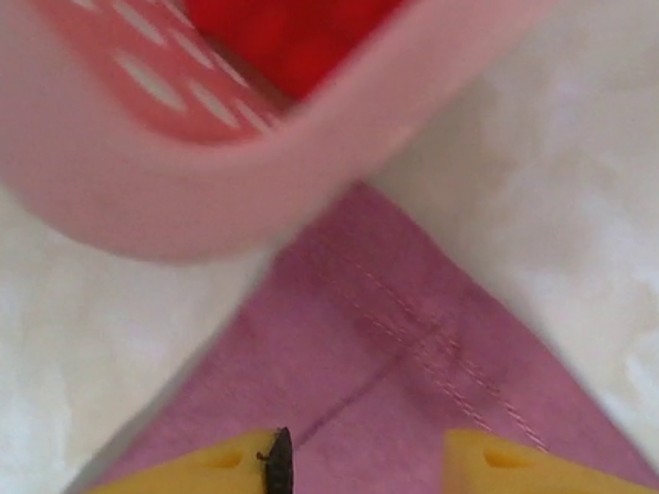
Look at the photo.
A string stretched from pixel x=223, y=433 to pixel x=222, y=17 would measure 3.5 inches.
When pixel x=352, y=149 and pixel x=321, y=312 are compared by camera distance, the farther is pixel x=321, y=312.
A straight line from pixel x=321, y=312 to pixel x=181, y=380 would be 1.4 inches long.
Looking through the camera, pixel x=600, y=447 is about 4.7 inches away.
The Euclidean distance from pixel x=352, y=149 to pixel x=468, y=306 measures 3.3 inches.
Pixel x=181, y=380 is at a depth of 5.4 inches.
